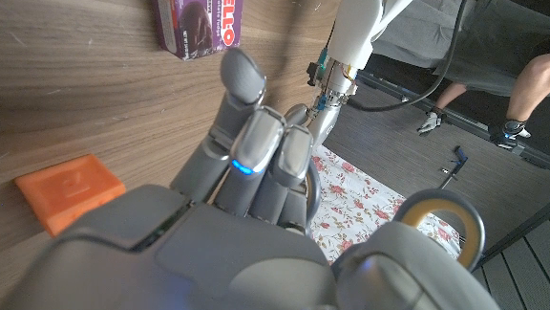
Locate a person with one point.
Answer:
(541, 74)

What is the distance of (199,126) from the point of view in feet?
1.068

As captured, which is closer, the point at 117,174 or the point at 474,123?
the point at 117,174

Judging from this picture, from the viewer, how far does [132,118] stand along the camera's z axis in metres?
0.234

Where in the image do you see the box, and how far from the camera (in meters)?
[198,22], 0.211 meters

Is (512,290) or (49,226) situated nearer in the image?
(49,226)

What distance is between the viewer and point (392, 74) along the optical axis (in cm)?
172.8

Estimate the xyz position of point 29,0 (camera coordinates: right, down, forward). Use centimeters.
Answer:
(-15.8, -9.1, 14.4)

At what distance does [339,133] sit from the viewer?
200.6cm

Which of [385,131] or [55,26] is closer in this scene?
[55,26]

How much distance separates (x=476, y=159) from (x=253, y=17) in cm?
202.1

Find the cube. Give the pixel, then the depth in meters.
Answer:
[69, 190], 0.182 meters

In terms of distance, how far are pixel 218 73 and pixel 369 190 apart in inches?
42.63

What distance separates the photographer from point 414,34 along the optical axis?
128.2 cm

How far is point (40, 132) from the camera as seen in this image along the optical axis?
0.176 meters

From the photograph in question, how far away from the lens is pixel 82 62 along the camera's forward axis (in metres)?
0.179

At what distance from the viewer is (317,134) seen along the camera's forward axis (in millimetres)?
427

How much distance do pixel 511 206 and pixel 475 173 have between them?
1.144ft

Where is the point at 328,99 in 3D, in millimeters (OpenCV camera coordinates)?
(99, -94, 393)

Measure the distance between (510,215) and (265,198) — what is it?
2410 millimetres
